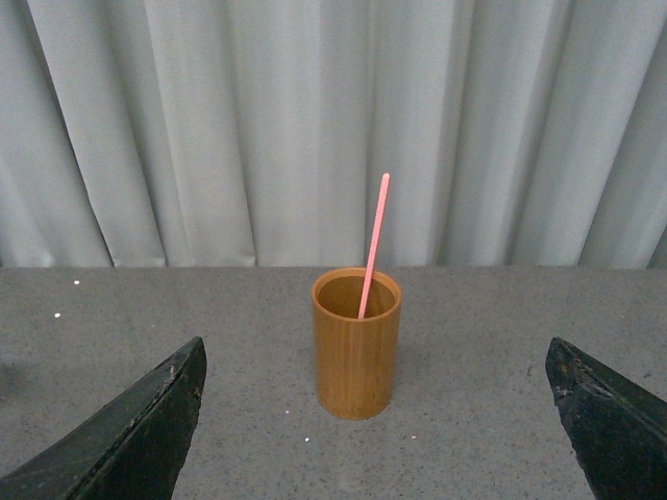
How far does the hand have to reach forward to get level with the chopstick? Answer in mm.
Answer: 274 millimetres.
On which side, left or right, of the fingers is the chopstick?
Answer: Right.
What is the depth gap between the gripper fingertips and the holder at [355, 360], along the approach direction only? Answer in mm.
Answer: 196 millimetres.
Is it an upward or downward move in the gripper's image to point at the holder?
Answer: Down.
